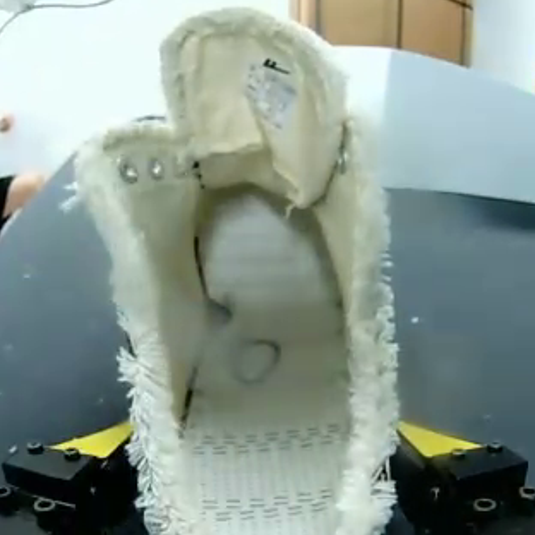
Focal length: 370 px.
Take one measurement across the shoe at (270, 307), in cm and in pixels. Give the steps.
Physical span ≈ 7.4 cm
Edges: (125, 336), (389, 284)
Apparent span = sqrt((389 - 125)^2 + (336 - 284)^2) = 269 px
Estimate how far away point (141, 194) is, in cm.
12.0
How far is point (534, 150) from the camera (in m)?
0.32
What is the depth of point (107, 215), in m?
0.10
